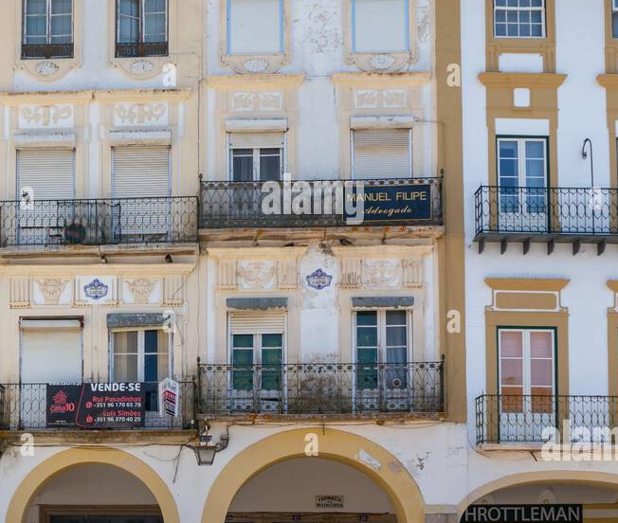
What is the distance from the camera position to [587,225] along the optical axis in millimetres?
26937

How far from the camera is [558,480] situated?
26.7 metres

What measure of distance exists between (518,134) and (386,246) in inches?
120

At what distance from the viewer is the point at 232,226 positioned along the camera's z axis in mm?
26748

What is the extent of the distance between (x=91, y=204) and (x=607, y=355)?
30.0ft

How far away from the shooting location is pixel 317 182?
2706cm

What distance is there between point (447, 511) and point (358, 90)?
732cm

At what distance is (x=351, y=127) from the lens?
2733 centimetres

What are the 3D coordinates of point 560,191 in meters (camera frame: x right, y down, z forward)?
(4.28, -1.19, 26.96)

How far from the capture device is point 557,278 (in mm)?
26901

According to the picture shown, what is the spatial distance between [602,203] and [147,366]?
27.1ft

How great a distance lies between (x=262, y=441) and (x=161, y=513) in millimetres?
2864

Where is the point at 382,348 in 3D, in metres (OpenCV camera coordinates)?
(1.25, 1.47, 26.95)

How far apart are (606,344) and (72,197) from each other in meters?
9.49

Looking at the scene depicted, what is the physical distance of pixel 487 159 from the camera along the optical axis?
89.1 feet

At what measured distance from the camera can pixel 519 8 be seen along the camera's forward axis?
27.6 m

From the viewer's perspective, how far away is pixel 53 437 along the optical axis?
26.6 m

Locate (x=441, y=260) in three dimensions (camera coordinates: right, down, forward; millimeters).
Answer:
(2244, -25, 26902)
